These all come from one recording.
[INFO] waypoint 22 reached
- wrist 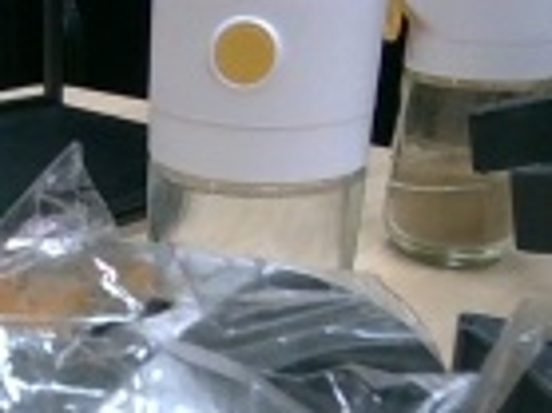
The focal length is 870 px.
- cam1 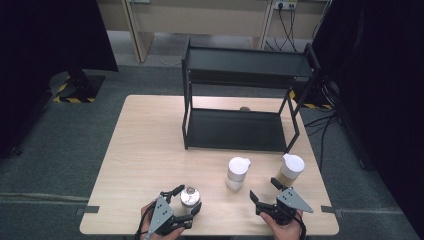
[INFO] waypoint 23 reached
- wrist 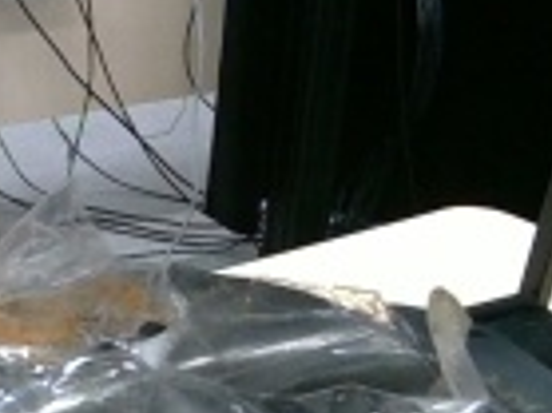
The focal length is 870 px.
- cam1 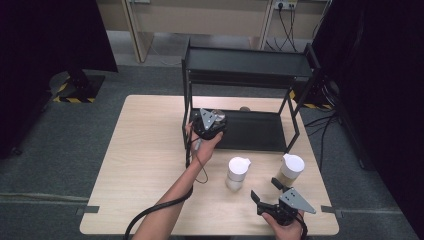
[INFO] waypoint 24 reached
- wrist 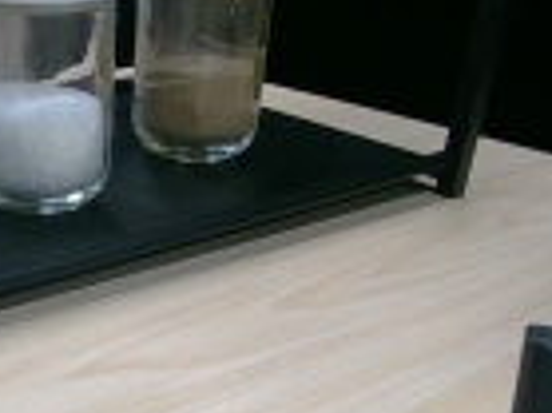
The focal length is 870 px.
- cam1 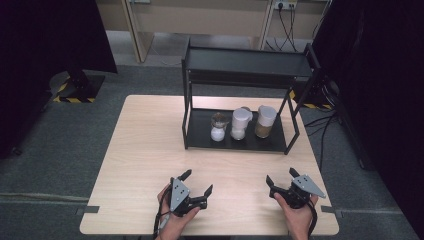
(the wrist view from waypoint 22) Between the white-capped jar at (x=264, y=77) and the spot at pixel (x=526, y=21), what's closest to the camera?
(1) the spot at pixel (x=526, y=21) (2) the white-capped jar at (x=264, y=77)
(2) the white-capped jar at (x=264, y=77)
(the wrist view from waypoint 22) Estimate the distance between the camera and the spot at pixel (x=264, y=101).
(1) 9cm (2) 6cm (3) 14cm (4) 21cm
(4) 21cm
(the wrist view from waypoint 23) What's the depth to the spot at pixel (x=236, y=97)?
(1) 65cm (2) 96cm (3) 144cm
(3) 144cm
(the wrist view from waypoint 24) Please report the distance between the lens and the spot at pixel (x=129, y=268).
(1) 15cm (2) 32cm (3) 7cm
(2) 32cm
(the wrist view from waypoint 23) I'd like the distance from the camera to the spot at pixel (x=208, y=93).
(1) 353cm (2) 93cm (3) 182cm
(3) 182cm
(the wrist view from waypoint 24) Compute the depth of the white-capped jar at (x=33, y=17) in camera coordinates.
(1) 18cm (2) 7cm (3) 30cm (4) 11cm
(3) 30cm
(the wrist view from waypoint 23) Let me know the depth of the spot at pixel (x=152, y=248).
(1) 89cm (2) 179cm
(2) 179cm
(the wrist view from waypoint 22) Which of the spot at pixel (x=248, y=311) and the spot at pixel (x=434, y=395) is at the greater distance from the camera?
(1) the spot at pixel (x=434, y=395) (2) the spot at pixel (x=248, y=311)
(2) the spot at pixel (x=248, y=311)
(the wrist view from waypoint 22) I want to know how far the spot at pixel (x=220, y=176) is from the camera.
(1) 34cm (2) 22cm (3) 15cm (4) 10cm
(2) 22cm
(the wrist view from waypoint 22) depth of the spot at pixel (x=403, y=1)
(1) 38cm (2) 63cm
(1) 38cm
